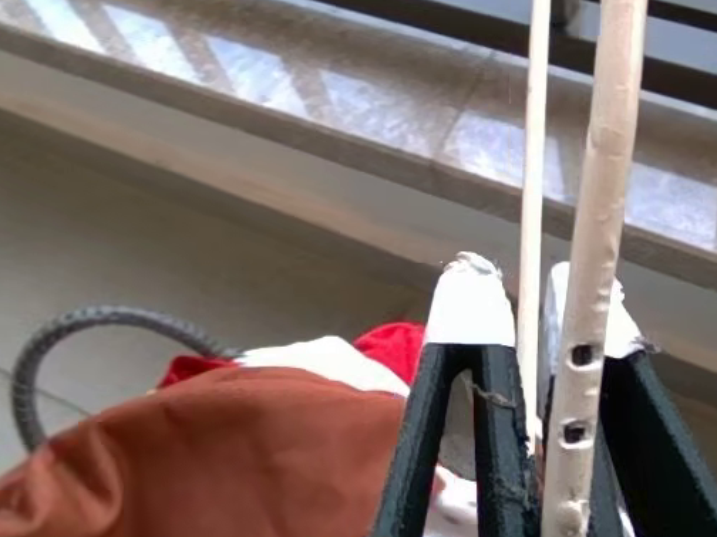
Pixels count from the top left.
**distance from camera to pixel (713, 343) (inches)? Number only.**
25.5

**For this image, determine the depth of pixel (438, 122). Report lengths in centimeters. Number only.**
61.9

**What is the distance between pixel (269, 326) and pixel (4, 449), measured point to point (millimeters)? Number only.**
291

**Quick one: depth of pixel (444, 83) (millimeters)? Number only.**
631

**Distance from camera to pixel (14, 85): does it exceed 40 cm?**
Yep

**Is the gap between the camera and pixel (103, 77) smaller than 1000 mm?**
Yep

